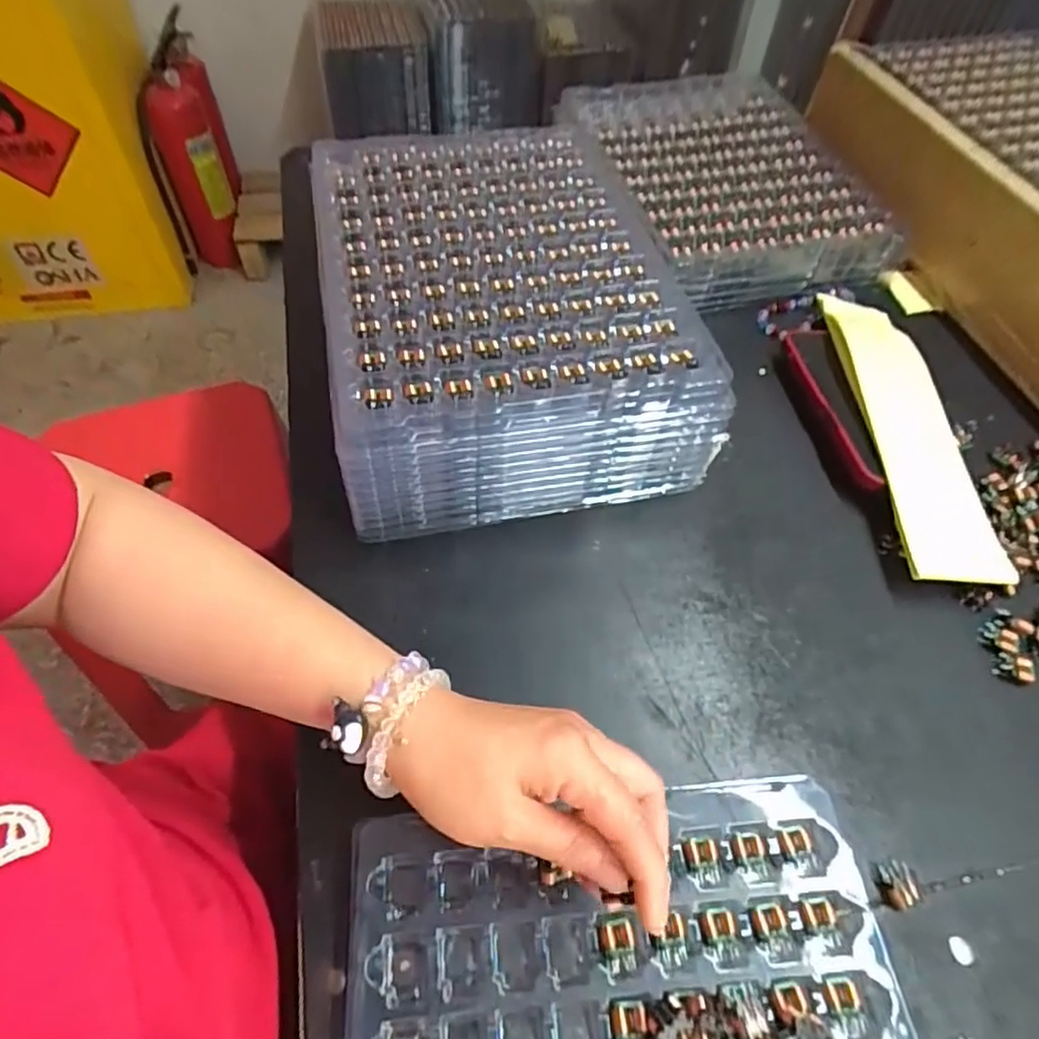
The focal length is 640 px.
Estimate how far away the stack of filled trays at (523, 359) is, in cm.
49.8
